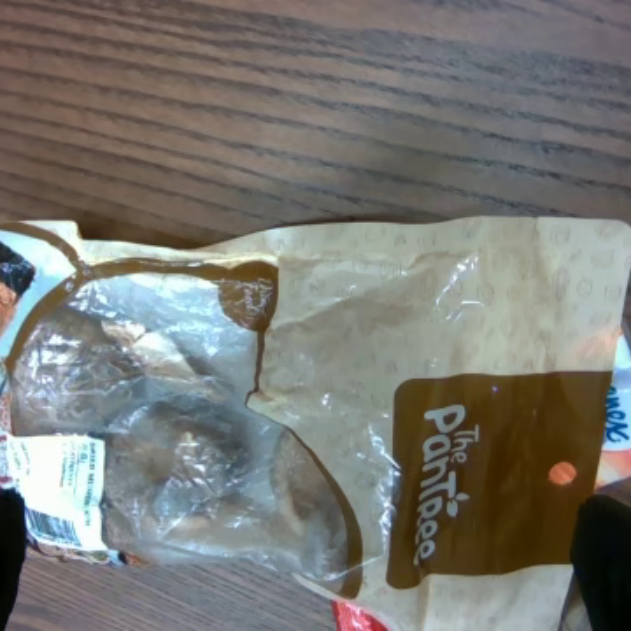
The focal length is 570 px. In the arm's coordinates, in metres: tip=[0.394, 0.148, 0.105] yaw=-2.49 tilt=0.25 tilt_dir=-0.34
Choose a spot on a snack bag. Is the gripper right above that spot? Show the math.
Snack bag: at (298, 400)
Going straight down, the gripper lands at: (339, 381)
Error right in the picture ≈ -0.013 m
Error up in the picture ≈ -0.009 m
Picture right, in the arm's axes = (cos(yaw), sin(yaw)) = (cos(-2.49), sin(-2.49)) = (-0.795, -0.606)
Picture up, in the arm's axes = (-sin(yaw), cos(yaw)) = (0.606, -0.795)
Move = error right * picture right + error up * picture up = -0.013 * (-0.795, -0.606) + (-0.009) * (0.606, -0.795) = (0.005, 0.015) m
New position = tip + move = (0.394, 0.148) + (0.005, 0.015) = (0.399, 0.163) m
Distance to move = sqrt(0.005^2 + 0.015^2) = 0.016 m
Lined up (within 0.02 m)? 0.016 < 0.02, so yes
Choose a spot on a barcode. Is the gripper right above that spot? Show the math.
Barcode: at (49, 528)
Going straight down, the gripper lands at: (339, 381)
Error right in the picture ≈ -0.106 m
Error up in the picture ≈ -0.069 m
Picture right, in the arm's axes = (cos(yaw), sin(yaw)) = (cos(-2.49), sin(-2.49)) = (-0.795, -0.606)
Picture up, in the arm's axes = (-sin(yaw), cos(yaw)) = (0.606, -0.795)
Move = error right * picture right + error up * picture up = -0.106 * (-0.795, -0.606) + (-0.069) * (0.606, -0.795) = (0.042, 0.119) m
New position = tip + move = (0.394, 0.148) + (0.042, 0.119) = (0.436, 0.267) m
Distance to move = sqrt(0.042^2 + 0.119^2) = 0.126 m
Lined up (within 0.02 m)? 0.126 >= 0.02, so no
